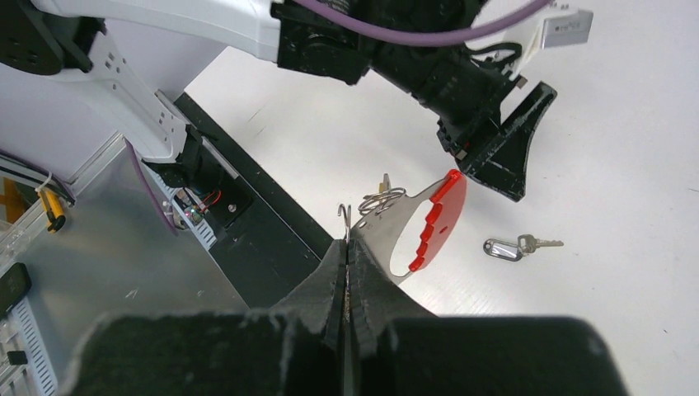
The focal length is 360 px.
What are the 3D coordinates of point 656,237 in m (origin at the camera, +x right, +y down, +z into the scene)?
(0.367, 0.043, 0.421)

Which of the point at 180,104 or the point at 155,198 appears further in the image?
the point at 180,104

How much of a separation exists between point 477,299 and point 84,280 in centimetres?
69.7

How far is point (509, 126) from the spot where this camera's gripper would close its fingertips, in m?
0.229

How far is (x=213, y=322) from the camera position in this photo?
0.108ft

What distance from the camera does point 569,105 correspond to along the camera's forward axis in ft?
1.676

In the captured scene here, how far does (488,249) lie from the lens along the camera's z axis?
0.471 m

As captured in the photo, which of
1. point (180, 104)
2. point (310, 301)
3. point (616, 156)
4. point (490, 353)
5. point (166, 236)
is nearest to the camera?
point (490, 353)

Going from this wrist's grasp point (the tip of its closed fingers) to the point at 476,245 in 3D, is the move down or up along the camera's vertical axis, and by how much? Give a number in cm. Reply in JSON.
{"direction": "down", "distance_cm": 4.2}

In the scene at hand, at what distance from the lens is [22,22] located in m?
0.266

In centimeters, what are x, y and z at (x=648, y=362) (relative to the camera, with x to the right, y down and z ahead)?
(32.3, 17.5, 38.3)

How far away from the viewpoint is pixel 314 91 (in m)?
0.661

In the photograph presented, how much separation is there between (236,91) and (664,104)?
2.327 feet

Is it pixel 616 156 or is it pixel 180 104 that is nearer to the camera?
pixel 616 156

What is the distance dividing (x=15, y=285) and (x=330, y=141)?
68.4 cm

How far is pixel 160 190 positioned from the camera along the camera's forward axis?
0.689 metres

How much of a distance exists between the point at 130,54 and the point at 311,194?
47.6cm

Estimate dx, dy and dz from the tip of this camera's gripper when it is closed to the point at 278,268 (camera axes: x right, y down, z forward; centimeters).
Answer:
(-11.1, 8.7, 40.4)

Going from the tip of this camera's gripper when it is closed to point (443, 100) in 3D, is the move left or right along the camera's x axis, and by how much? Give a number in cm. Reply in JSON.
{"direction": "right", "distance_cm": 8.7}

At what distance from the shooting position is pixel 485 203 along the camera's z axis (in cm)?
49.6

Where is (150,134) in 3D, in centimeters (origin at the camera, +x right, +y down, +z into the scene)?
(-26.8, -9.0, 47.4)

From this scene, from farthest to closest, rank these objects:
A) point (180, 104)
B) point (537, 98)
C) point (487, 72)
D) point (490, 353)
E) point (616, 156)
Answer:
point (180, 104) > point (616, 156) > point (487, 72) > point (537, 98) > point (490, 353)

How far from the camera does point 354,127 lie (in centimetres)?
60.7

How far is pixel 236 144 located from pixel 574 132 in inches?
21.99

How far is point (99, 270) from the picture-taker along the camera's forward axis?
66.3 centimetres

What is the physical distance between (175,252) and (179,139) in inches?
8.40

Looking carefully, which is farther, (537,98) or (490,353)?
(537,98)
